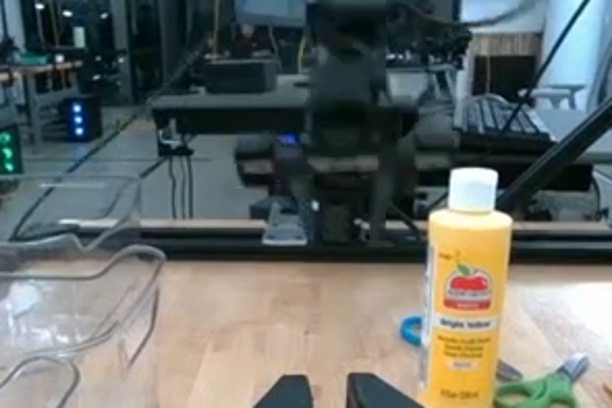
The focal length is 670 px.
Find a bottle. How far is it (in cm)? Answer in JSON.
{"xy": [467, 228], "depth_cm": 39.1}
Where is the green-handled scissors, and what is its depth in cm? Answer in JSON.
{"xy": [527, 396], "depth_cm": 47.5}
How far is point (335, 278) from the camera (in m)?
0.714
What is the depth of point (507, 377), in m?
0.503
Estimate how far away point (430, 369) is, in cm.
44.3
